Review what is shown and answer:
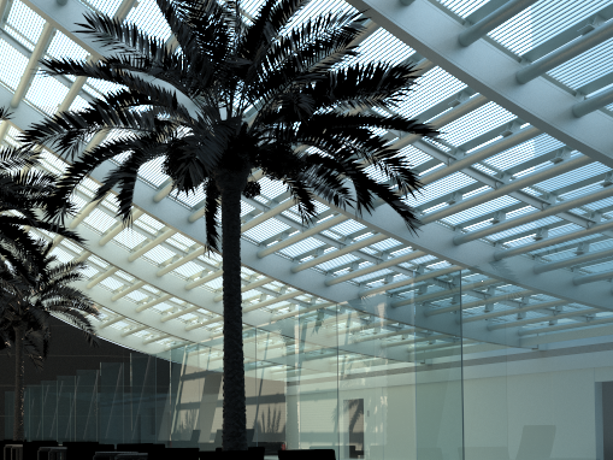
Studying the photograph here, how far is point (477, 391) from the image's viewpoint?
9.92m

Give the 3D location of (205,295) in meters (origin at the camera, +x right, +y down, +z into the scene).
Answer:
(-3.04, 1.97, 31.46)

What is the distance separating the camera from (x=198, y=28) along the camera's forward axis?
12.8m

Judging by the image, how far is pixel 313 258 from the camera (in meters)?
24.9

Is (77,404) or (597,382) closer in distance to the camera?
(597,382)

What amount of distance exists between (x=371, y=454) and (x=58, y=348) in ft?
105

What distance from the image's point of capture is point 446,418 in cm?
1004

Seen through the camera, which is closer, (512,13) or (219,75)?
(219,75)

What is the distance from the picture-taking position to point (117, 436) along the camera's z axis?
2281 cm

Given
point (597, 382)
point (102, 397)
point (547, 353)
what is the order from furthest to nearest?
point (102, 397)
point (547, 353)
point (597, 382)

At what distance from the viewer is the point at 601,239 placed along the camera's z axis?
27.9 ft

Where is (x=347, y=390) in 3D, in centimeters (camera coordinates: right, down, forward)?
(49, 192, 1250)

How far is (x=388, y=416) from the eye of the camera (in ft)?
37.7

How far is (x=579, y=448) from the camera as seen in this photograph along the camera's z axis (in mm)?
8477

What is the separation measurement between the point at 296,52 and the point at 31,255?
714 centimetres

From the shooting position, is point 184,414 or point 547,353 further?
point 184,414

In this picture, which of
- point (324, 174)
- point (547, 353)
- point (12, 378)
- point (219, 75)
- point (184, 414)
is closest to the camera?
point (547, 353)

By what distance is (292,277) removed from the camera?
26048 millimetres

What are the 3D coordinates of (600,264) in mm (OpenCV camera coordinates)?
(2308, 288, 8476)

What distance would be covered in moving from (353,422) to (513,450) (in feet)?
10.7

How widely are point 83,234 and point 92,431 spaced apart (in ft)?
23.0

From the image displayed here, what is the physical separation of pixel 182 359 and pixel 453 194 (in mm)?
5792

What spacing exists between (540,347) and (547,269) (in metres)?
0.67
